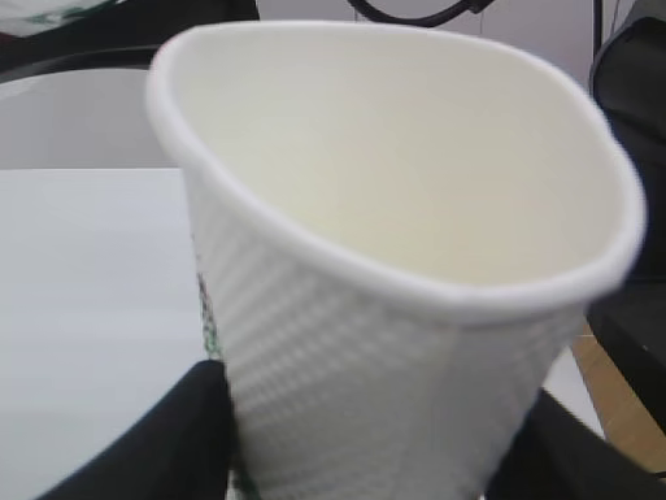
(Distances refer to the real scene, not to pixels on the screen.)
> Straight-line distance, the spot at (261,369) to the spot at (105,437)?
About 340 millimeters.
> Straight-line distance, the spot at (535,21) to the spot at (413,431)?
About 1562 millimeters.
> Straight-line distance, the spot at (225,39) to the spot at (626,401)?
About 397 millimeters.
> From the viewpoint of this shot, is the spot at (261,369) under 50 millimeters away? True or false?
False.
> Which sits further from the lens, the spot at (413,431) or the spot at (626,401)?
The spot at (626,401).
